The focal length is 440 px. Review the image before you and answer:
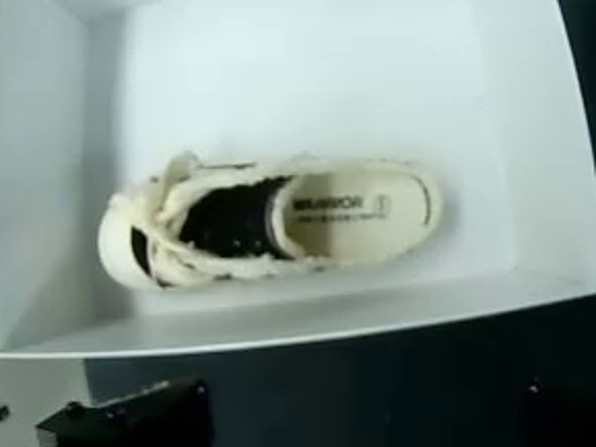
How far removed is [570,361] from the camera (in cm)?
31.1

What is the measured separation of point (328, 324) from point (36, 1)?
0.354 m

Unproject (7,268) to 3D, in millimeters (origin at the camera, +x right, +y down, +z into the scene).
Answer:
(-210, 30, 260)

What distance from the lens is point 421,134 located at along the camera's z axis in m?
0.331

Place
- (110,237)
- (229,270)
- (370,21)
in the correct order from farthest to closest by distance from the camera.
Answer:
(370,21) → (110,237) → (229,270)

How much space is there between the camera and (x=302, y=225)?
320mm

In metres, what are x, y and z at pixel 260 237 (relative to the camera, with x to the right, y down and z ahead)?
(-0.023, 0.009, 0.274)

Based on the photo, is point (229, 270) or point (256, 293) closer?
point (229, 270)

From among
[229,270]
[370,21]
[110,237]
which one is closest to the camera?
[229,270]

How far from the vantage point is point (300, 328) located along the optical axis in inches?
9.11

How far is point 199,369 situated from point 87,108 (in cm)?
26.3

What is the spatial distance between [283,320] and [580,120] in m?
0.204

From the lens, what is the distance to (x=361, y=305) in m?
0.274

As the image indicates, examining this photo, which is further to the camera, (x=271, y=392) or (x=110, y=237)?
(x=271, y=392)

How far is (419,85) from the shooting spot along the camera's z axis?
332 mm

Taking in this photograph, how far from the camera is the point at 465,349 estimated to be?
32.6 cm

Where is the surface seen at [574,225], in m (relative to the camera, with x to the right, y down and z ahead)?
(0.153, 0.000, 0.208)

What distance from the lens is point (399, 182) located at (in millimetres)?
298

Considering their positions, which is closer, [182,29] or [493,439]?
[493,439]

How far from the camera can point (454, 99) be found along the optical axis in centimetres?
32.8

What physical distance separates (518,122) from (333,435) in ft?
0.957

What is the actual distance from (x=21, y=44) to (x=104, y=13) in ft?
0.361

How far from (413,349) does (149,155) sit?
276 millimetres
